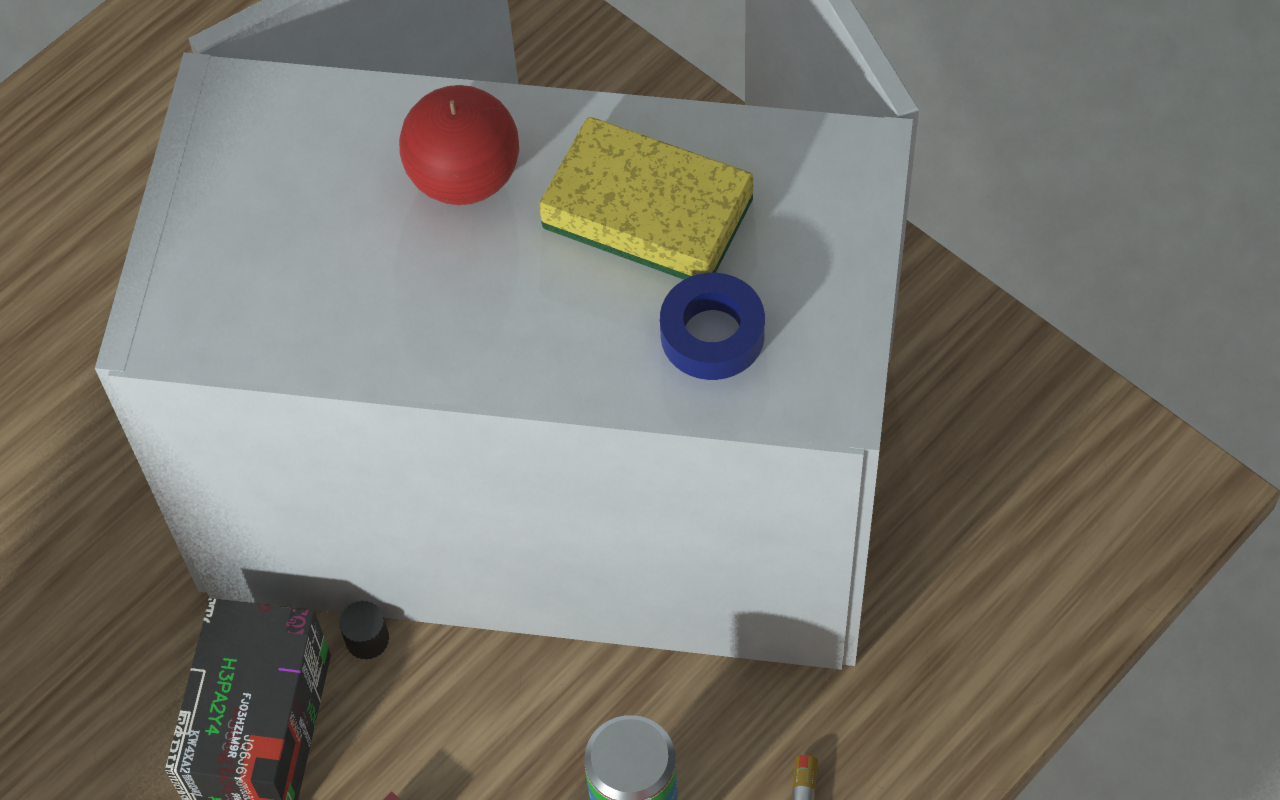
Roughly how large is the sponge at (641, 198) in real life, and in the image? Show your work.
Physical span ~ 10.8 cm
Edge pixels: (558, 168), (735, 232)
Span in the image = sqrt((735 - 558)**2 + (232 - 168)**2) = 188 px
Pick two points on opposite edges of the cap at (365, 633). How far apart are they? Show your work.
Physical span ~ 3.8 cm
Edge pixels: (355, 602), (373, 657)
Span in the image = sqrt((373 - 355)**2 + (657 - 602)**2) = 58 px
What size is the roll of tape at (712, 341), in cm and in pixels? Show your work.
Physical span ~ 6.1 cm
Edge pixels: (712, 273), (712, 379)
Span in the image = 379 - 273 = 106 px
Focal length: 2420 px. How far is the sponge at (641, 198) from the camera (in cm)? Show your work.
Distance from the camera = focal length * physical span / span in the image = 2420 * 10.8 / 188 = 139.0 cm
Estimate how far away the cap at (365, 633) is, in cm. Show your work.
Distance from the camera = focal length * physical span / span in the image = 2420 * 3.8 / 58 = 158.6 cm
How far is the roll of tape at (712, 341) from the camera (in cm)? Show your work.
Distance from the camera = focal length * physical span / span in the image = 2420 * 6.1 / 106 = 139.3 cm
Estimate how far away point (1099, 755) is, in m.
2.19
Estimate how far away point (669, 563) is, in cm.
146.5
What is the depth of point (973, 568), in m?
1.60
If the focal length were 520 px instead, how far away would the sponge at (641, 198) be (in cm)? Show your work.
Distance from the camera = focal length * physical span / span in the image = 520 * 10.8 / 188 = 29.9 cm
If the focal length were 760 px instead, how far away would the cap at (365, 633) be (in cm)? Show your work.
Distance from the camera = focal length * physical span / span in the image = 760 * 3.8 / 58 = 49.8 cm
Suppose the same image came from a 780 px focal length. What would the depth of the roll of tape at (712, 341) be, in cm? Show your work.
Distance from the camera = focal length * physical span / span in the image = 780 * 6.1 / 106 = 44.9 cm
